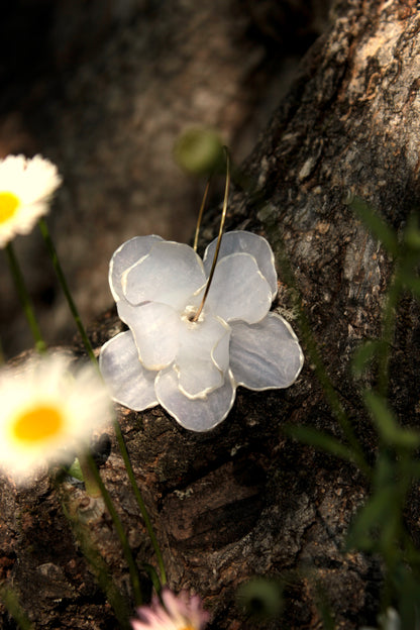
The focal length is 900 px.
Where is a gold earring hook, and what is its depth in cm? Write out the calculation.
Pixel: (219, 235)
Edge pixels: (195, 320), (225, 146)
Apparent span = √((225 − 195)² + (320 − 146)²) = 177 px
Real span ≈ 2.8 cm
Depth = focal length × real span / apparent span = 900 × 2.8 / 177 = 14.2 cm
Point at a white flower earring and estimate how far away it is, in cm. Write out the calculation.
Pixel: (196, 325)
Edge pixels: (164, 408), (228, 162)
Apparent span = √((228 − 164)² + (408 − 162)²) = 254 px
Real span ≈ 4.0 cm
Depth = focal length × real span / apparent span = 900 × 4.0 / 254 = 14.2 cm
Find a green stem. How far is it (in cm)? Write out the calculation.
Pixel: (94, 361)
Edge pixels: (42, 219), (164, 583)
Apparent span = √((164 − 42)² + (583 − 219)²) = 384 px
Real span ≈ 5.1 cm
Depth = focal length × real span / apparent span = 900 × 5.1 / 384 = 12.0 cm
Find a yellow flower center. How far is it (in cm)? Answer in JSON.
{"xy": [37, 424], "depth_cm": 12.1}
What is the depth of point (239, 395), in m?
0.142
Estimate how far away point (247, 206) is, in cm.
16.1
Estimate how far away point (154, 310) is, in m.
0.141
